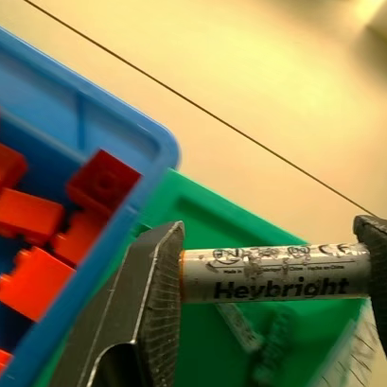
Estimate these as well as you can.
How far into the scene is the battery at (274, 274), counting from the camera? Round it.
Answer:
9 centimeters.
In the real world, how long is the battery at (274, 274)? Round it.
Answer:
5 centimeters.
